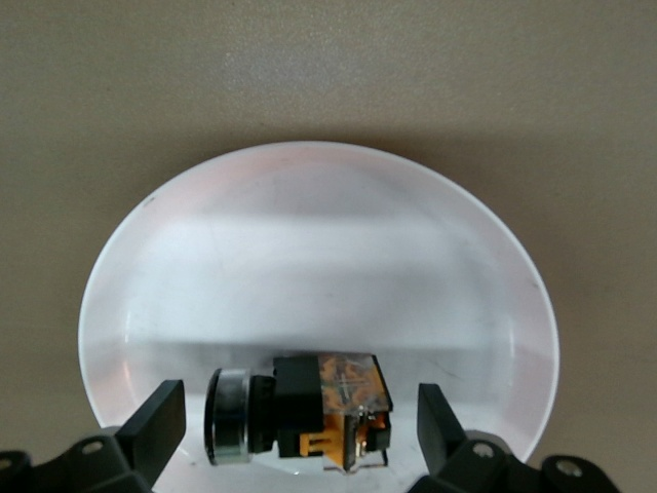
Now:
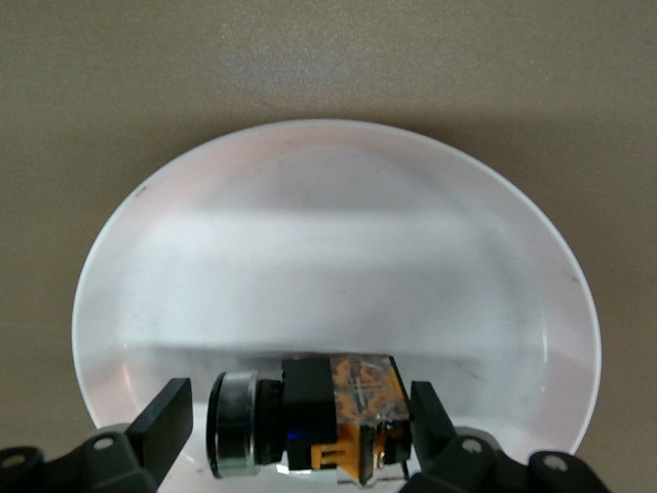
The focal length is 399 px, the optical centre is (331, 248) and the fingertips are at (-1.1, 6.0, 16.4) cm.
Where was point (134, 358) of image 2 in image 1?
[134, 356]
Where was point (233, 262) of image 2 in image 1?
[230, 267]
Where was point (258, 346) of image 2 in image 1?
[251, 343]
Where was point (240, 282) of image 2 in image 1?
[236, 285]
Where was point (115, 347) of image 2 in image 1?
[117, 345]
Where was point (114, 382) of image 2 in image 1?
[115, 378]
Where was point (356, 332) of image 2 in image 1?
[342, 331]
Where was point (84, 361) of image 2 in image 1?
[88, 358]
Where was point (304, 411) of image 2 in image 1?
[294, 403]
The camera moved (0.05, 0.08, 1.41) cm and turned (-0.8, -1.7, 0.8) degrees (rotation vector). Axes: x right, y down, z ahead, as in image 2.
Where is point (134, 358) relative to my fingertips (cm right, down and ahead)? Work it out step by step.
Same point in image 1: (134, 356)
Lens distortion: small
Without the rotation = (134, 356) rotated by (0.8, 1.7, -0.8) degrees = (151, 351)
Shift in x = 151 - 134 = 17 px
Pixels from centre = 151 - 331 = -180 px
Depth = (focal length * move right - pixels from centre * move ahead) / shift = (399 * 0.05 - (-180) * 1.41) / 17 = (19.95 - (-253.8)) / 17 = 273.75 / 17 = 16.1 cm
Right of the camera = (x - centre x) * depth / focal length = (134 - 331) * 16.1 / 399 = -7.9 cm
Down from the camera = (y - centre y) * depth / focal length = (358 - 248) * 16.1 / 399 = 4.4 cm
From the fingertips = (right, down, depth) - fingertips = (-7.9, 4.4, 16.1) - (-1.1, 6.0, 16.4) = (-6.8, -1.6, -0.3) cm
Between the fingers? no
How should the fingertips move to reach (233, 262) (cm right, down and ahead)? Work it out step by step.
Same point in image 1: (230, 267)
Lens distortion: small
Without the rotation = (230, 267) rotated by (0.8, 1.7, -0.8) degrees = (243, 263)
Shift in x = 243 - 233 = 10 px
Pixels from centre = 243 - 331 = -88 px
Depth = (focal length * move right - pixels from centre * move ahead) / shift = (399 * 0.05 - (-88) * 1.41) / 10 = (19.95 - (-124.08)) / 10 = 144.03 / 10 = 14.4 cm
Right of the camera = (x - centre x) * depth / focal length = (233 - 331) * 14.4 / 399 = -3.5 cm
Down from the camera = (y - centre y) * depth / focal length = (262 - 248) * 14.4 / 399 = 0.5 cm
From the fingertips = (right, down, depth) - fingertips = (-3.5, 0.5, 14.4) - (-1.1, 6.0, 16.4) = (-2.4, -5.5, -2.0) cm
Between the fingers? no
